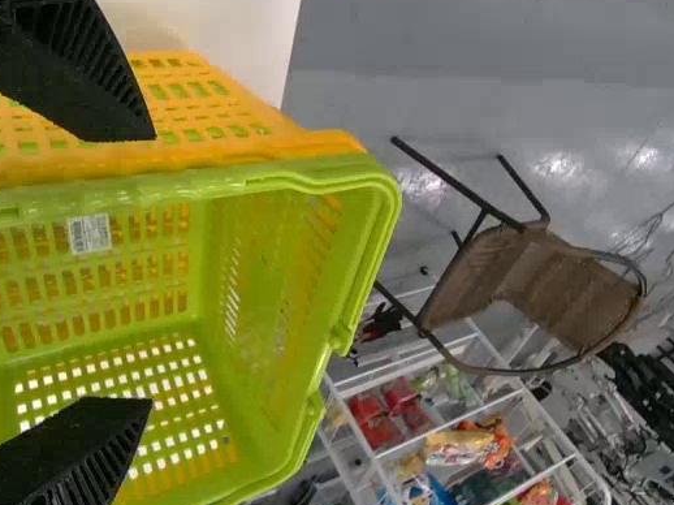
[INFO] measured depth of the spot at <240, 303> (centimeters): 43.7
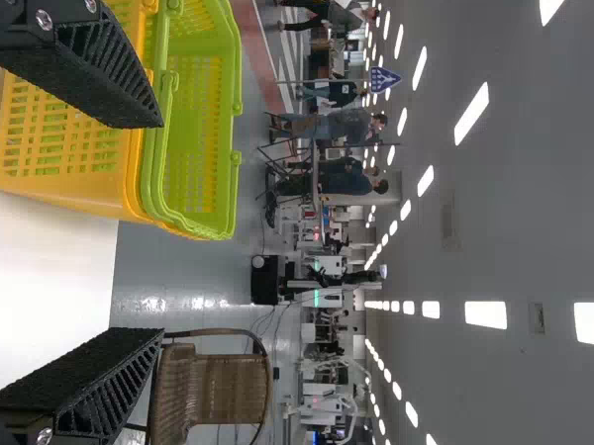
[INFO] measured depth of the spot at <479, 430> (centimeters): 441.3
